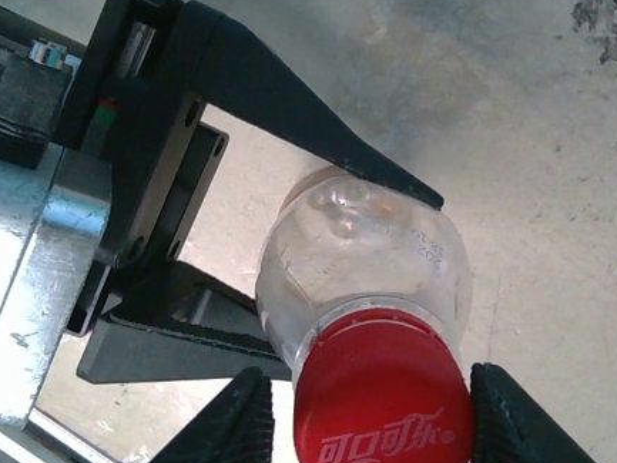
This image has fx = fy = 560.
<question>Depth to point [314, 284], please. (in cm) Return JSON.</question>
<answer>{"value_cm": 14.1}</answer>
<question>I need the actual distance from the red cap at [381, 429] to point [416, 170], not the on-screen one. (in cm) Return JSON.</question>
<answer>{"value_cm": 24.6}</answer>
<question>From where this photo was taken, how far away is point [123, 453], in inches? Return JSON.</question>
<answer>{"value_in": 14.2}</answer>
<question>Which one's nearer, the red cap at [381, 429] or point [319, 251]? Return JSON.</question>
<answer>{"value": "red cap at [381, 429]"}</answer>
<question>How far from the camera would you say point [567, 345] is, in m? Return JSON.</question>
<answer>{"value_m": 0.328}</answer>
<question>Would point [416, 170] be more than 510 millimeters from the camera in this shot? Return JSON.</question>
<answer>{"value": false}</answer>
